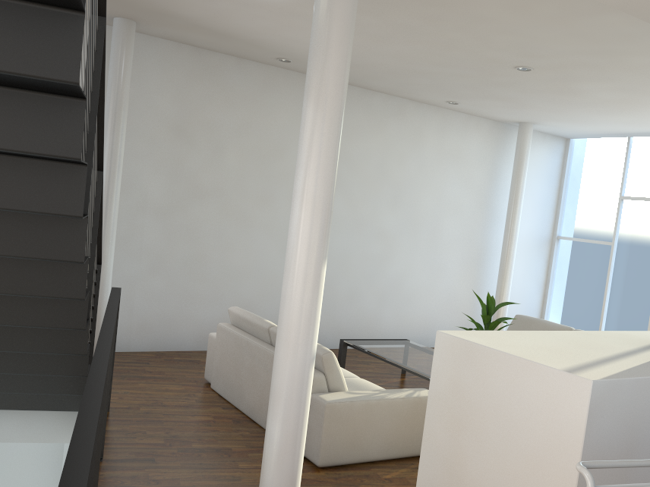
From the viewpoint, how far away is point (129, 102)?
5.07m

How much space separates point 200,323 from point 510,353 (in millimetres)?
3584

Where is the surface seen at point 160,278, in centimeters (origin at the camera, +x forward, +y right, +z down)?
(533, -129, 27)

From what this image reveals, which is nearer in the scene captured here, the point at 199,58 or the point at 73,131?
the point at 73,131

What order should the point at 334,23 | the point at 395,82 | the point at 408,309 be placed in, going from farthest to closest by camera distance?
the point at 408,309, the point at 395,82, the point at 334,23

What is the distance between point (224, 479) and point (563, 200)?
18.9 ft

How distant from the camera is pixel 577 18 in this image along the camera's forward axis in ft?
11.3

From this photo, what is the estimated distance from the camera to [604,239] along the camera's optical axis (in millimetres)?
7128

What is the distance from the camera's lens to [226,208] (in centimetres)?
555

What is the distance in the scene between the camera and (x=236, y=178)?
18.3 ft

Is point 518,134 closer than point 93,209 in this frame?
No

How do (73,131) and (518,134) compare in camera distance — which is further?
(518,134)

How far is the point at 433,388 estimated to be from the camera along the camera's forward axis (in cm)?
271

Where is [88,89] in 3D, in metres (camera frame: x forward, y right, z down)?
(2.29, -0.79, -0.51)

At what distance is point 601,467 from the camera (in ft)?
5.10

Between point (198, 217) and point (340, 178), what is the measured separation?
1.38 meters

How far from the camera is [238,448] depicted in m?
3.46

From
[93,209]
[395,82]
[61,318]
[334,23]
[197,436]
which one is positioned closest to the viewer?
[334,23]

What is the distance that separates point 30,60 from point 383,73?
4.11 m

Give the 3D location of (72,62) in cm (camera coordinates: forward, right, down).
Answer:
(158, -58, -41)

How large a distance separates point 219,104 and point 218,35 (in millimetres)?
719

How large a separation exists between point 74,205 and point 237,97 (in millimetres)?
3600

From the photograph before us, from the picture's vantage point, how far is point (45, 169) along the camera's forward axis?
6.68 ft
